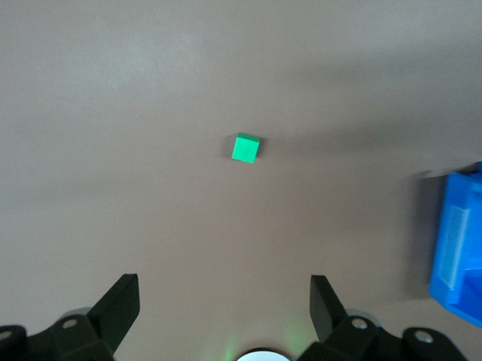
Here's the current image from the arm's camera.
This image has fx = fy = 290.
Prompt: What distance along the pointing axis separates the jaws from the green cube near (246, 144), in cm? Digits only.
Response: 29

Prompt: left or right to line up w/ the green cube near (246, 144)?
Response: right

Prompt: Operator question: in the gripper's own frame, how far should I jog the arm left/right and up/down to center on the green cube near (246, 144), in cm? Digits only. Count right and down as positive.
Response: [1, -10]

